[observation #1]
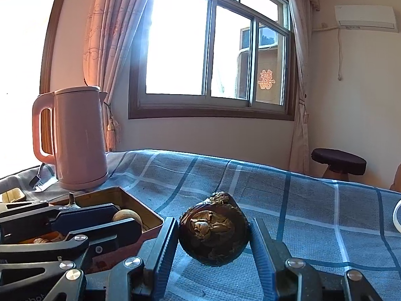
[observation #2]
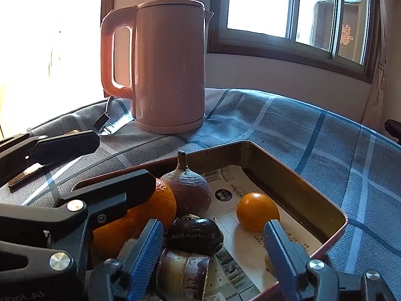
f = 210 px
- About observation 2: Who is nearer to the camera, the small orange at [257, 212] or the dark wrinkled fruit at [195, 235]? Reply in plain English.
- Between the small orange at [257, 212] and the dark wrinkled fruit at [195, 235], the one that comes first in depth is the dark wrinkled fruit.
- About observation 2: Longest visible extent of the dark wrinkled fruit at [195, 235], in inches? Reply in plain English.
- Measured end to end, the dark wrinkled fruit at [195, 235] is approximately 1.6 inches.
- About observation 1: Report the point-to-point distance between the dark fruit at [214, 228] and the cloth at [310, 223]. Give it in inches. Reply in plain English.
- The estimated distance from the cloth at [310, 223] to the dark fruit at [214, 228] is 10.9 inches.
